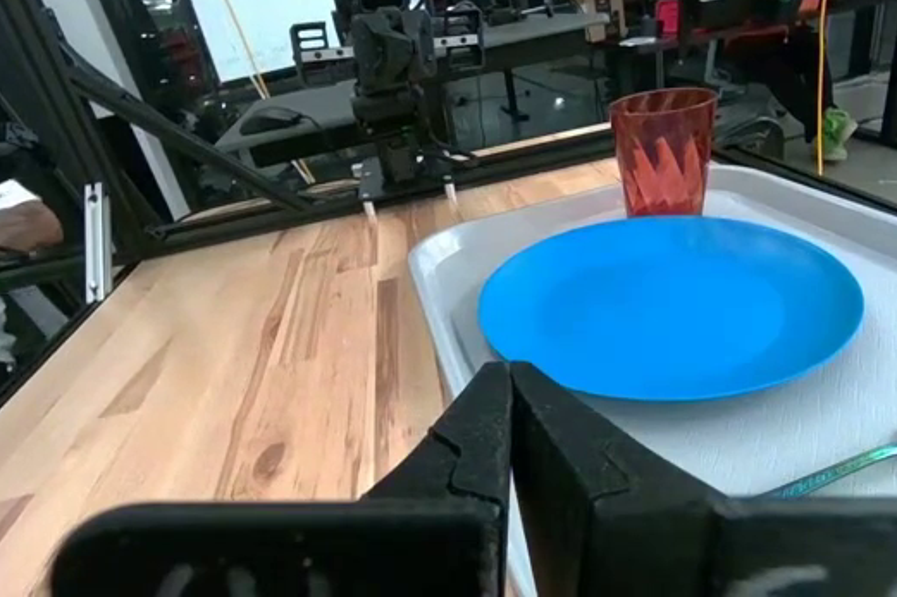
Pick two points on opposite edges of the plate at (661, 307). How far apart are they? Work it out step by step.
Physical span ≈ 23.7 cm
Opposite edges: (479, 308), (863, 308)
Apparent span = 863 - 479 = 384 px
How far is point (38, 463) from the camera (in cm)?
37.8
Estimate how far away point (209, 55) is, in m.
3.069
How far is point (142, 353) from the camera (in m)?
0.493
